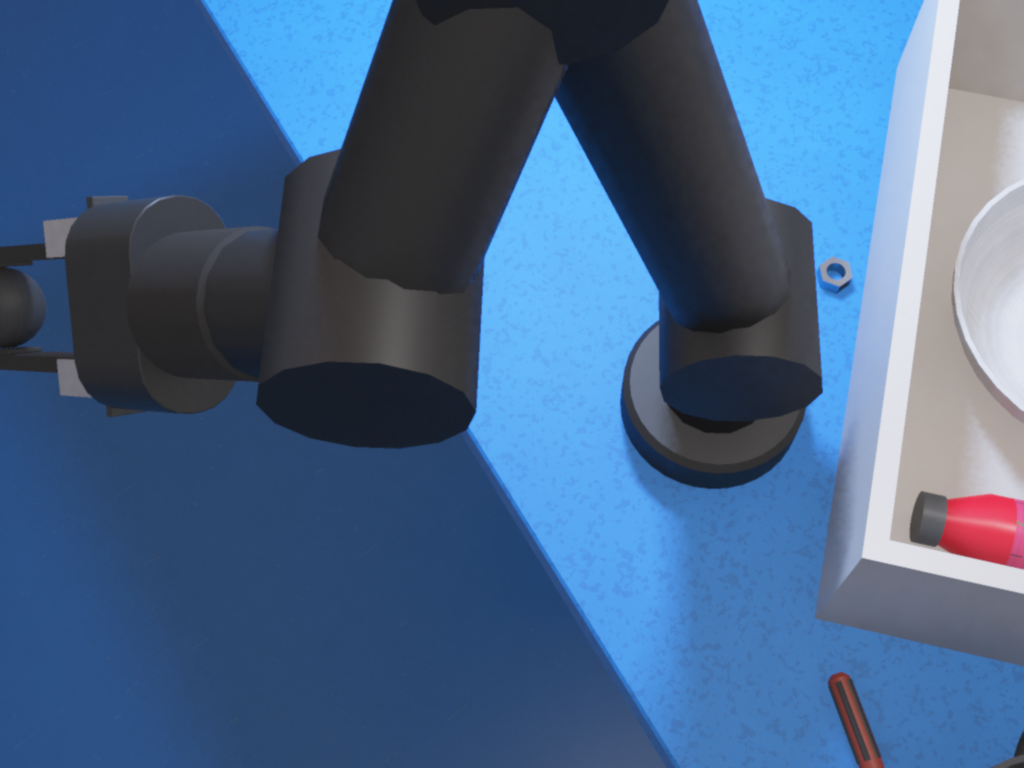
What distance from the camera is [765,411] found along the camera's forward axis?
27.73 inches

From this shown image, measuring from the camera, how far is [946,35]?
2.563 ft

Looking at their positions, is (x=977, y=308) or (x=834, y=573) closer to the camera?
(x=834, y=573)

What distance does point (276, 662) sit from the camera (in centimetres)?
157.6

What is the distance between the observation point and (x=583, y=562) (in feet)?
2.54

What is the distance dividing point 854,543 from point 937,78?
28.3 centimetres

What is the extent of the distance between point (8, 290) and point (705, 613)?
0.43 metres

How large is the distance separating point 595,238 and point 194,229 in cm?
32.7

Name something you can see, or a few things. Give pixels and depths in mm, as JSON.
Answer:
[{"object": "nut", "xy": [836, 267], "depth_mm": 849}]

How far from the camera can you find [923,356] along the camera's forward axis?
824 millimetres

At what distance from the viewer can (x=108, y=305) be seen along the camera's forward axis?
1.975ft

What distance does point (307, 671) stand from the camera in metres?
1.57

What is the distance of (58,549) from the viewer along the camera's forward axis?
1638 millimetres

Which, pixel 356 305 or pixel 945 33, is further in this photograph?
pixel 945 33

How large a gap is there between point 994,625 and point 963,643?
0.144 feet

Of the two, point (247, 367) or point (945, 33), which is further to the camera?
point (945, 33)

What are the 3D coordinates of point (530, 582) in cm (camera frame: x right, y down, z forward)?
(2.3, 24.2, 161.3)

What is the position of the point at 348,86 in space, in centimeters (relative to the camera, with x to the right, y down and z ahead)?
(-11.4, -20.7, 91.8)
